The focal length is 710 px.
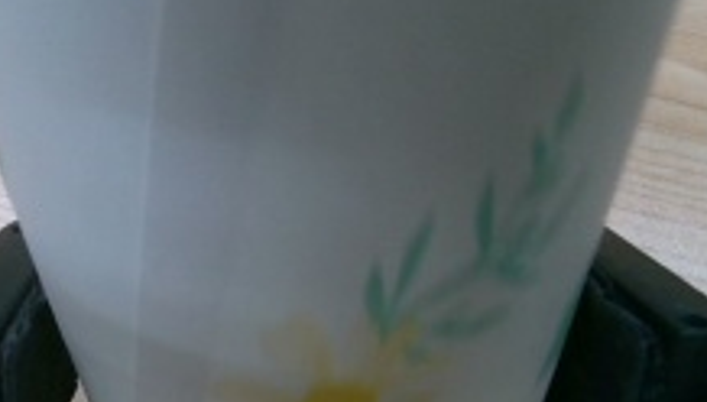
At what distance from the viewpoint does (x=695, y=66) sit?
15.7 centimetres

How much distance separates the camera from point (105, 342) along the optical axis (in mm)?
61

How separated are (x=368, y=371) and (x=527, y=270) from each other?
0.050ft

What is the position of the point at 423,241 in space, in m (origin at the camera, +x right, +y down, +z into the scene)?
(0.005, 0.003, 0.053)

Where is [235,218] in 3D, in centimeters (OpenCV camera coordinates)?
(-0.9, 0.1, 5.0)

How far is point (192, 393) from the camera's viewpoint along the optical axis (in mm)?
60

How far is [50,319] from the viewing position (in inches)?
2.90

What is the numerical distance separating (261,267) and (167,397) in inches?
0.73

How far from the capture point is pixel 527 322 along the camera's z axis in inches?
2.56

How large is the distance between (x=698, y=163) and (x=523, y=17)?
0.112m

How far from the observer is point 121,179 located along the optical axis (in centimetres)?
4.9

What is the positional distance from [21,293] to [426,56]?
0.052 metres

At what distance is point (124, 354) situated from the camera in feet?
0.199

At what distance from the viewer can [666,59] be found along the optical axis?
15.8 cm

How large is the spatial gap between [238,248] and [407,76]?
0.68 inches

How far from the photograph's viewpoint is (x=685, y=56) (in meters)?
0.159

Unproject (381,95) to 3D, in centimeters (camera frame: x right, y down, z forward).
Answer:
(0.2, -0.7, 4.5)

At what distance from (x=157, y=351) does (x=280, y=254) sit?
0.016m
